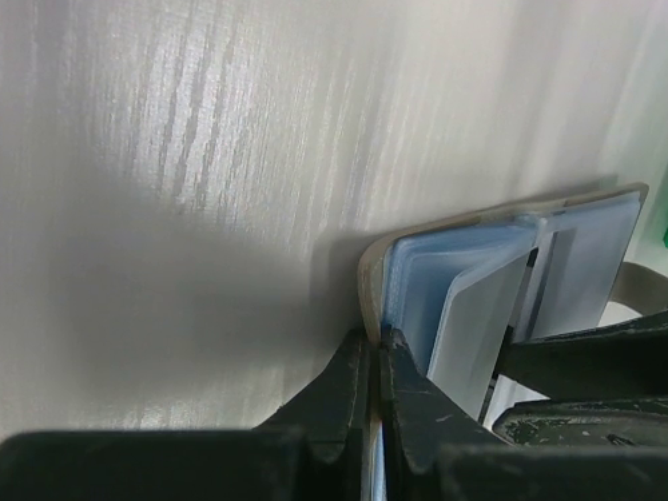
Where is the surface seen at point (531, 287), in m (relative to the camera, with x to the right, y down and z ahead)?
(0.069, 0.013, 0.178)

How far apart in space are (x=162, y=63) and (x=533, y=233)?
0.122m

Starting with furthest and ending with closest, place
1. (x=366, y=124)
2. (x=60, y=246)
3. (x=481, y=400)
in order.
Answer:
1. (x=481, y=400)
2. (x=366, y=124)
3. (x=60, y=246)

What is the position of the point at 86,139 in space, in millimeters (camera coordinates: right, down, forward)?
(-39, -18, 87)

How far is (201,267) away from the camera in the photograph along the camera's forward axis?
0.108 meters

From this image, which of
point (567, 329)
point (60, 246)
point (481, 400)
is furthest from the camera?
point (567, 329)

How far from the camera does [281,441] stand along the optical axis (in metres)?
0.035

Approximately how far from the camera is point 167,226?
0.101 metres

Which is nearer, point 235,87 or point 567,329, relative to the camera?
point 235,87

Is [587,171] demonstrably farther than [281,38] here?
Yes

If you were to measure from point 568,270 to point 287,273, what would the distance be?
12.1cm

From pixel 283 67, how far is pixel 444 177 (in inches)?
2.34

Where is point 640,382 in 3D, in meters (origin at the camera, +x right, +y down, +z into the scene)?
(0.110, 0.047, 0.176)

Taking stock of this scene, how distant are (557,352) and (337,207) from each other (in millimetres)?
107

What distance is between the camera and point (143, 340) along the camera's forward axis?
0.107 m

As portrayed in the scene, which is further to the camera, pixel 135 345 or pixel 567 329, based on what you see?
pixel 567 329

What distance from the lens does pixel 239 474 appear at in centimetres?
3.2

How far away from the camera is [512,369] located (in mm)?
188

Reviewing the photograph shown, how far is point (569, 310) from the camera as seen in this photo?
0.205 meters

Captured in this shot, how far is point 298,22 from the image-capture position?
0.330 ft

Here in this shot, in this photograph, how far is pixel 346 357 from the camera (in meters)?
0.116

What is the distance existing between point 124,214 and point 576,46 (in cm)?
14.0

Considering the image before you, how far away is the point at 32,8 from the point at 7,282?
0.042 metres
